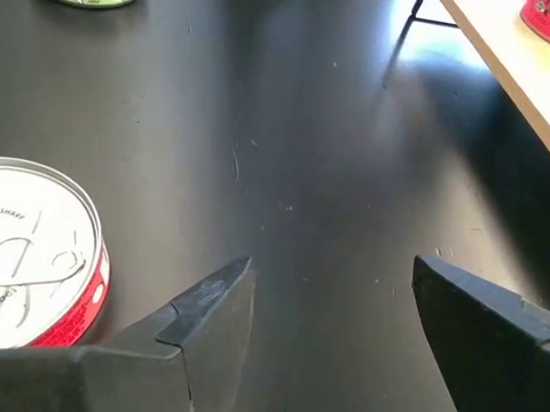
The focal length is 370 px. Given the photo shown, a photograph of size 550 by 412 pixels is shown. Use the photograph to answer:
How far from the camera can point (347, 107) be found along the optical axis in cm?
28.8

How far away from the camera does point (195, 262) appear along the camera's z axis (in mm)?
190

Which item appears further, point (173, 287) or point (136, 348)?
point (173, 287)

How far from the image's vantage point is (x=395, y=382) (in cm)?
17.5

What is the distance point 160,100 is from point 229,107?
1.75 inches

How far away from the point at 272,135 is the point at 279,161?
2.3 cm

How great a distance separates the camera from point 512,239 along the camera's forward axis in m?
0.25

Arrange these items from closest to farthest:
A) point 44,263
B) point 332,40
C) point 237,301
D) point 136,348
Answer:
point 136,348, point 237,301, point 44,263, point 332,40

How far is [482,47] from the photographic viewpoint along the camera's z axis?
31.6cm

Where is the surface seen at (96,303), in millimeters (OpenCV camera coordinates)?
(-72, 40, 157)

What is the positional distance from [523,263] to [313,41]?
9.73 inches

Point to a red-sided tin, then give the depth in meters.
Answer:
[9, 258], 0.142 meters

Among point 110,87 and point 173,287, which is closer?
point 173,287

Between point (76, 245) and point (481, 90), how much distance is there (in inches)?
14.54

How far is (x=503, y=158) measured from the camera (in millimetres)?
298

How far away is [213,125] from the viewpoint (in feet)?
0.81

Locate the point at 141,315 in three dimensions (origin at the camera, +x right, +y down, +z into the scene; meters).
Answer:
(-0.059, 0.049, 0.170)

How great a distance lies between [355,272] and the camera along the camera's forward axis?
20.6cm
